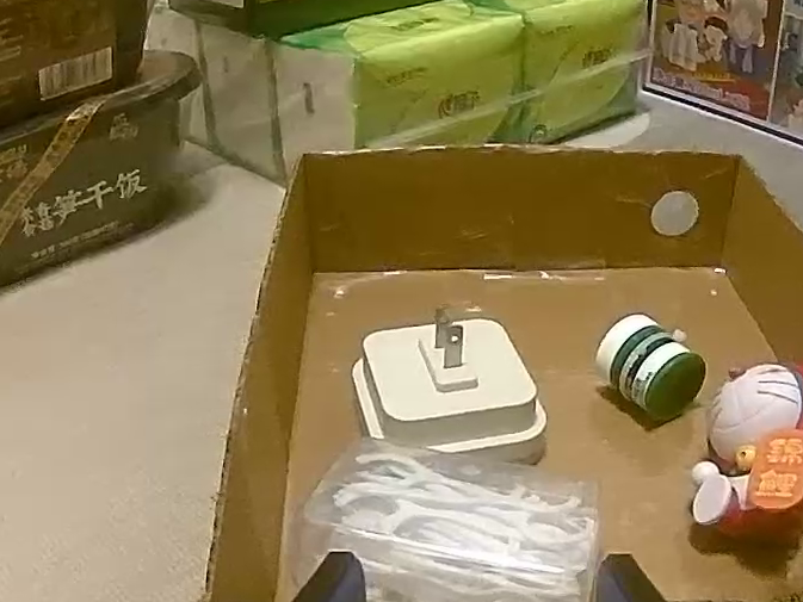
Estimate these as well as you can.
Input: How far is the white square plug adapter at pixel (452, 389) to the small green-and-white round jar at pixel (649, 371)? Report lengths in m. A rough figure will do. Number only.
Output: 0.08
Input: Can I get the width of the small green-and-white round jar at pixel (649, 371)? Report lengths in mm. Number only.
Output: 44
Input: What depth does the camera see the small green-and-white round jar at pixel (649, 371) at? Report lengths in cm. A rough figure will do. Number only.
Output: 33
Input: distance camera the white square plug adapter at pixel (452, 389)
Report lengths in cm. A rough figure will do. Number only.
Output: 31
